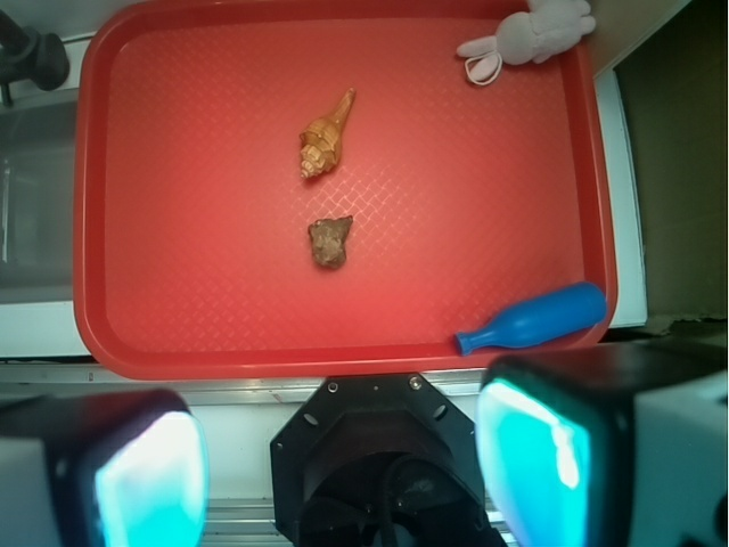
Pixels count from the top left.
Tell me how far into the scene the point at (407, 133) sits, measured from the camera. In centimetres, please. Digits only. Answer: 29.2
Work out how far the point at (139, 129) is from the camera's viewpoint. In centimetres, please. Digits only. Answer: 28.9
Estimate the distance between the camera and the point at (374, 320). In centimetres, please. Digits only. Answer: 28.1
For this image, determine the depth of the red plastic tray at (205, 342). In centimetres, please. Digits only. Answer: 27.9
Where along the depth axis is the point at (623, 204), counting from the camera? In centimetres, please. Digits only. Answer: 30.1
